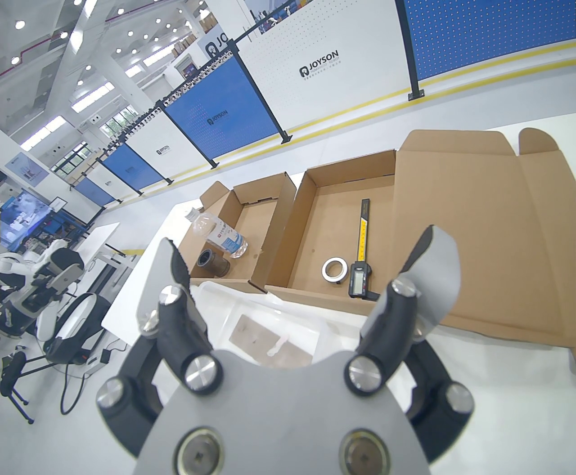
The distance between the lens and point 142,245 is 3.25 m.
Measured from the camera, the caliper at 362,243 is 0.42 m away.
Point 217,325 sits 0.49 m from the camera.
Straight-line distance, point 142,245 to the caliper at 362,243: 3.70 m.
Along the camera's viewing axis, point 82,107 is 4.98 m out.
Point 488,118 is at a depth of 1.40 m.
